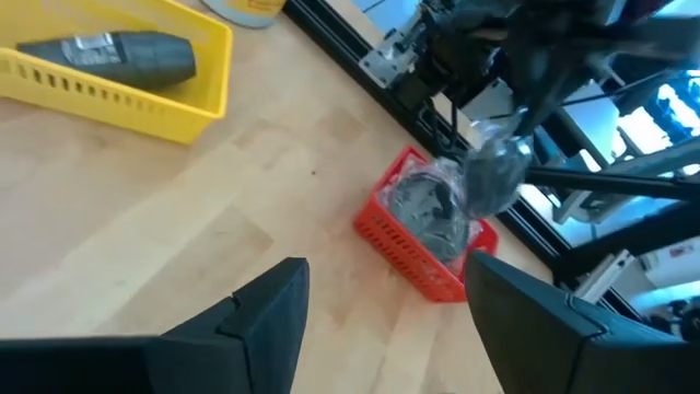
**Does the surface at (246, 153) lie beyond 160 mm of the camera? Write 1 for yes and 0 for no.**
1

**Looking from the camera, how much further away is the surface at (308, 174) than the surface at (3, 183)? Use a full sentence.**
How much farther the surface at (308, 174) is than the surface at (3, 183) from the camera: 147 mm.

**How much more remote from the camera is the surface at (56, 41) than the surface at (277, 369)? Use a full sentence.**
In this image, the surface at (56, 41) is behind the surface at (277, 369) by roughly 173 mm.

